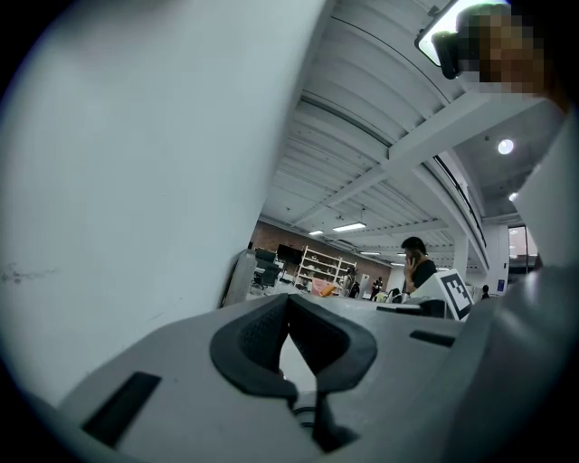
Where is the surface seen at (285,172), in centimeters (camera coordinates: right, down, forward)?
(-9.1, -112.5, 252.4)

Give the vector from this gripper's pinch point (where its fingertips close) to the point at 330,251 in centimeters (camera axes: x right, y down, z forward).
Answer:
(164.1, 83.8, 526.6)

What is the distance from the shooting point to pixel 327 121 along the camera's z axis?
1.086m

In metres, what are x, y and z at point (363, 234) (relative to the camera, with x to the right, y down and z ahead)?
(2.370, 0.151, 4.109)

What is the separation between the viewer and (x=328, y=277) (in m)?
5.129

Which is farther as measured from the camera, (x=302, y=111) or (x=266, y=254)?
(x=266, y=254)

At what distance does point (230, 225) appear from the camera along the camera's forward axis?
0.618m

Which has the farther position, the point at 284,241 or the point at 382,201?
the point at 284,241

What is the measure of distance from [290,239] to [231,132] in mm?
4921

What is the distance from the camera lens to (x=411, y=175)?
4.672 ft

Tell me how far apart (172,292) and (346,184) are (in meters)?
2.576

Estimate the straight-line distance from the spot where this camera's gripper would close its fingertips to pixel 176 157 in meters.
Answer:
0.242

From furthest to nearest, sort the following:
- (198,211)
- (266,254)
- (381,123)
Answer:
(266,254) → (381,123) → (198,211)

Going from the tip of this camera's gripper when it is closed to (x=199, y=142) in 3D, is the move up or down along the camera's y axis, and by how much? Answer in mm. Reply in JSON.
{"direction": "up", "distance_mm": 206}

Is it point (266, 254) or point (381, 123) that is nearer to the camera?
point (381, 123)

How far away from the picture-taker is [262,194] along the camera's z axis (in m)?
1.453

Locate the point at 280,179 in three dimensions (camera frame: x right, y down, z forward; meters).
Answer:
(-0.200, -1.102, 2.854)

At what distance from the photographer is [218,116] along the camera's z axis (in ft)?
0.643

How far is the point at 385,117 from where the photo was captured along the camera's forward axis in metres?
0.912

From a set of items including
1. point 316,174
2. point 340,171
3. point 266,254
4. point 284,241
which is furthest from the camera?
point 284,241

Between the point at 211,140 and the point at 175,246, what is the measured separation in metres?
0.224

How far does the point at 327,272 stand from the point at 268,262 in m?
2.655

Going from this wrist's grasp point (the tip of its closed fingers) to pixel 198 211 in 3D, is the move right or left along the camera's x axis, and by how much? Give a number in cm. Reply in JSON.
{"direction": "left", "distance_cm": 22.2}

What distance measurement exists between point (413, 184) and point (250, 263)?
237.0 centimetres

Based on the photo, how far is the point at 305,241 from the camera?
5.240 meters

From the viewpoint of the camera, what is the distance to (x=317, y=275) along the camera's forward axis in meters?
5.079

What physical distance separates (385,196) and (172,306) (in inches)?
112.64
